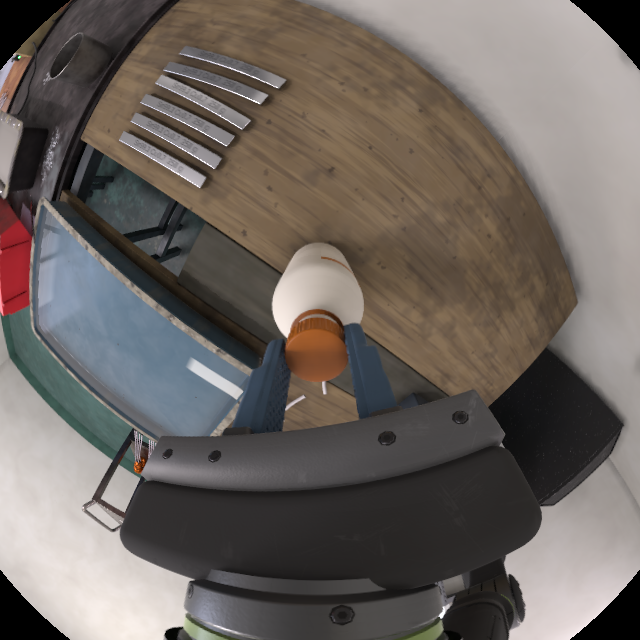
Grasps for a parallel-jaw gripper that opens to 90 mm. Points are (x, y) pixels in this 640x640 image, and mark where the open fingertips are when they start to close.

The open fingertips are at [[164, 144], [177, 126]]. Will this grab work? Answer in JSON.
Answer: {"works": true}

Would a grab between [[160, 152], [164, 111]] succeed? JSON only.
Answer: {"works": false, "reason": "blocked"}

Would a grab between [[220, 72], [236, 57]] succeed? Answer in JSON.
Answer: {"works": true}

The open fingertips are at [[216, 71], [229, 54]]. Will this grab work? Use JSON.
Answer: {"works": true}

